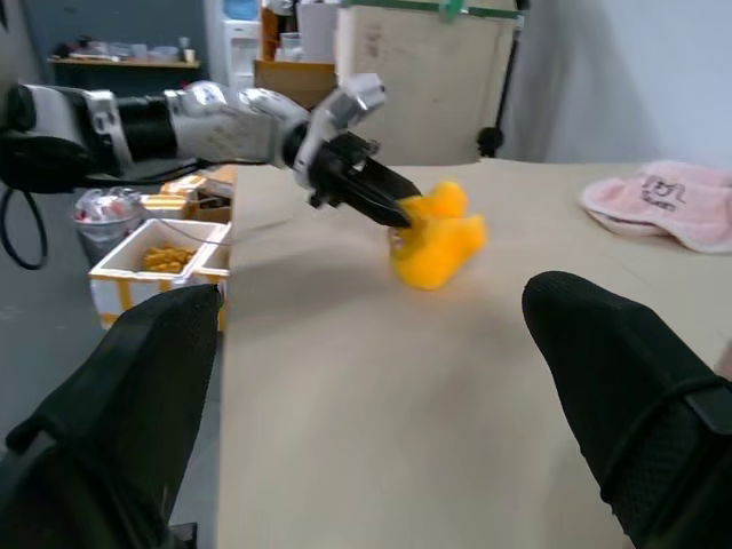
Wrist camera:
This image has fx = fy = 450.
Tell me how far into the scene the spot at pixel (288, 312) sits, measured from the camera. Report lengths in centimetres.
Answer:
34.8 centimeters
Please tell me the depth of the spot at pixel (594, 232) as seen from the camera. Report lengths in centimetres.
Answer:
53.8 centimeters
How far away from the viewer does the spot at pixel (564, 310) sit, in centimetres?
Answer:
8.5 centimeters
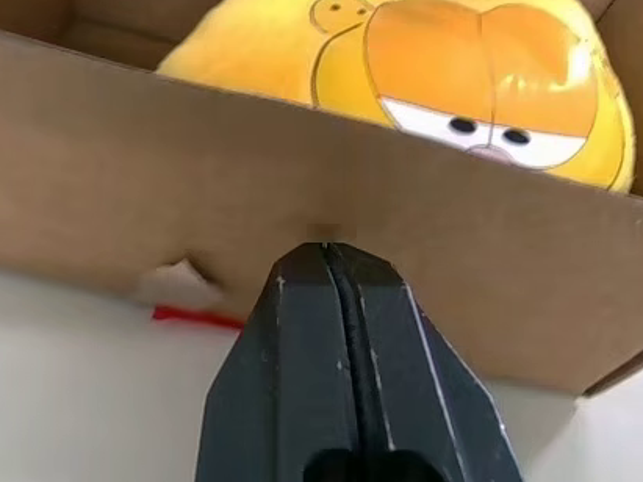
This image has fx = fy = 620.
Tell me how far into the scene the spot at pixel (346, 176) sits, measured from the camera. Report lengths in centimetres.
Answer:
8.9 centimeters
Please tell me the depth of the spot at pixel (121, 110) as seen from the camera. Report lengths in centimetres.
Answer:
8.3 centimeters
How far away from the viewer does the spot at pixel (304, 17) sit, in centimetres?
Answer:
12.8 centimeters
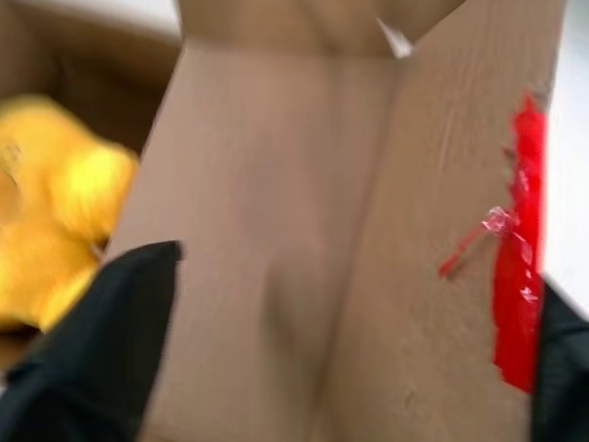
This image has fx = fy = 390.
Tell me how far into the scene the spot at pixel (44, 163) sits, measured from the camera. Report lengths in centimetres.
Answer:
16.6 centimeters
Please tell me the depth of the spot at pixel (534, 98) as seen from the camera. Report lengths in centimetres.
Answer:
7.2 centimeters
How far away from the viewer does the spot at pixel (176, 159) sit, in centimetres?
Answer:
14.6 centimeters
